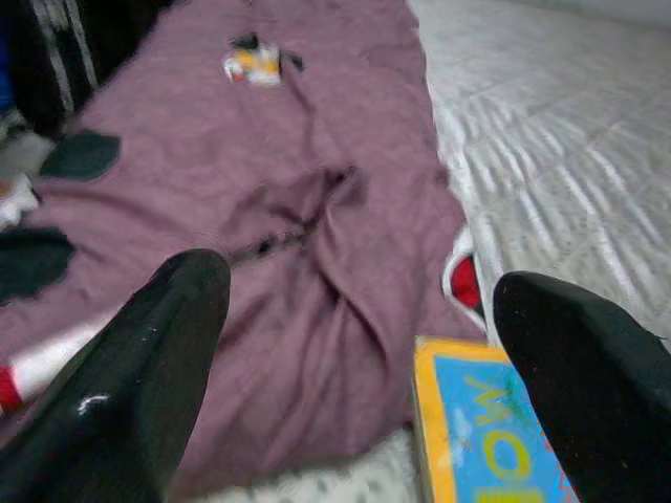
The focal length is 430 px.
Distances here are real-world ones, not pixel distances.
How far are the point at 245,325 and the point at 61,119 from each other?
3.416 ft

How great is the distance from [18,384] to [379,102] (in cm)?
49.0

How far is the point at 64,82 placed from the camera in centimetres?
95.9

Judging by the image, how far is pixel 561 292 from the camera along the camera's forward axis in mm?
79

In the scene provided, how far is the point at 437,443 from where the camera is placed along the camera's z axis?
10.25 inches

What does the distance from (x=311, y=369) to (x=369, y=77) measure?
1.636 ft

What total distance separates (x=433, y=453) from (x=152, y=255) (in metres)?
0.237

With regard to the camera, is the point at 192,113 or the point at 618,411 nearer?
the point at 618,411

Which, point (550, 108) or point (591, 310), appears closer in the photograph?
point (591, 310)

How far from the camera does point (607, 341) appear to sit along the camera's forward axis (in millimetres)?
65

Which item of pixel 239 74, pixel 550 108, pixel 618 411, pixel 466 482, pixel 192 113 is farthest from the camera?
pixel 550 108

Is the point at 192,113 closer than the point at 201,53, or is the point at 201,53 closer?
the point at 192,113

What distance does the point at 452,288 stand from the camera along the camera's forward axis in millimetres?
350

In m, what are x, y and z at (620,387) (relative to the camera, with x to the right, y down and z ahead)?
(0.041, 0.020, 0.061)

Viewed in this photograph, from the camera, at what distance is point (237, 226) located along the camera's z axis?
11.13 inches

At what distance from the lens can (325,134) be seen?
474 millimetres

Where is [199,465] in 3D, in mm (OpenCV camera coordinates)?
(-68, 106, 207)

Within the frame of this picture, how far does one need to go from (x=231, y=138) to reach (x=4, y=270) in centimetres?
23.5

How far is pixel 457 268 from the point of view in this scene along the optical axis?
360 millimetres

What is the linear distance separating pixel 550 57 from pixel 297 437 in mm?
988

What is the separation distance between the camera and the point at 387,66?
664mm

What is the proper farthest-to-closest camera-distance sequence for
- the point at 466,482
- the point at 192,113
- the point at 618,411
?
the point at 192,113 → the point at 466,482 → the point at 618,411

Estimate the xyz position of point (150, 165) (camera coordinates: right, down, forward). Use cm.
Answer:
(-17.6, -8.0, 39.6)
